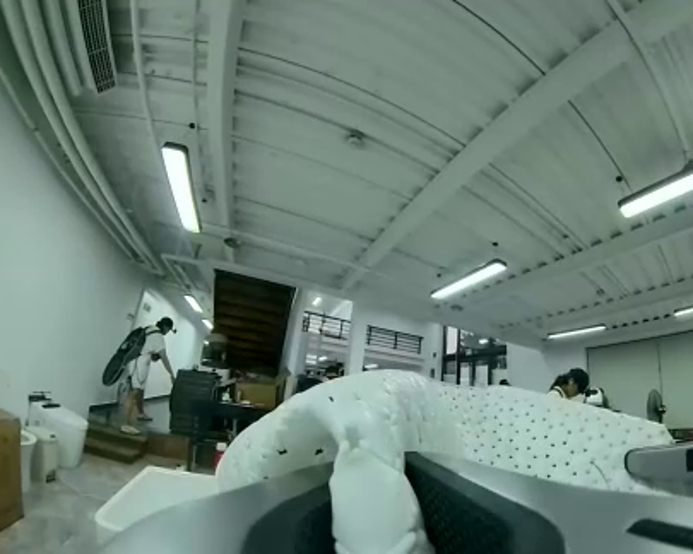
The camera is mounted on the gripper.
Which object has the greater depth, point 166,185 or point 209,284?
point 209,284
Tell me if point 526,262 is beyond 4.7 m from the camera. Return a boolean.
False
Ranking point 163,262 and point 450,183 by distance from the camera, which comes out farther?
point 163,262
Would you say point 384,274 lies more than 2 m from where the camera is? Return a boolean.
True
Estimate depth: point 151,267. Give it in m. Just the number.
3.57
